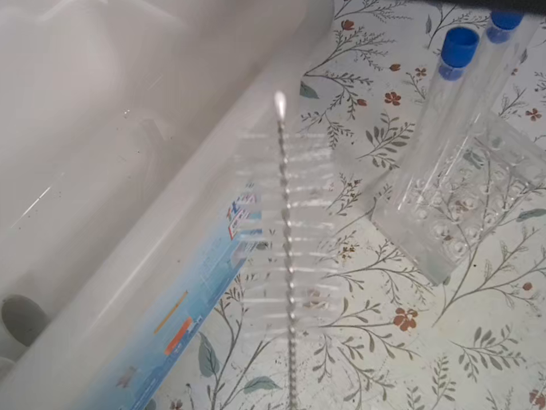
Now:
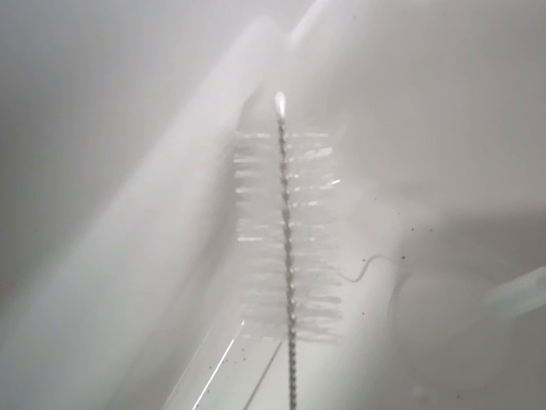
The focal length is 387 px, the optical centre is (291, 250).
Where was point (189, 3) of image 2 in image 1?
out of view
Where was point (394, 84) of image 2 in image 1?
[121, 46]
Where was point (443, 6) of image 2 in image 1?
[113, 5]
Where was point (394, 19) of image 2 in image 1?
[102, 12]
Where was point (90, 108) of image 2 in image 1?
out of view
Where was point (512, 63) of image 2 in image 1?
[146, 31]
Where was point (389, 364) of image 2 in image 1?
[135, 202]
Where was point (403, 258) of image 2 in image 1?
[159, 151]
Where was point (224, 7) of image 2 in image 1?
out of view
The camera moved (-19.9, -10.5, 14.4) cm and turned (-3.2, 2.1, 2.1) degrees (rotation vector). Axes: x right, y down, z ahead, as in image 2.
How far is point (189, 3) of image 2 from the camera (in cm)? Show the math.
In image 1: out of view, so can't triangulate
Estimated depth ≈ 7.4 cm
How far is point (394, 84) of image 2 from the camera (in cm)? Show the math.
In image 1: (121, 46)
Lens distortion: small, but non-square pixels can throw off triangulation
Estimated depth ≈ 15.9 cm
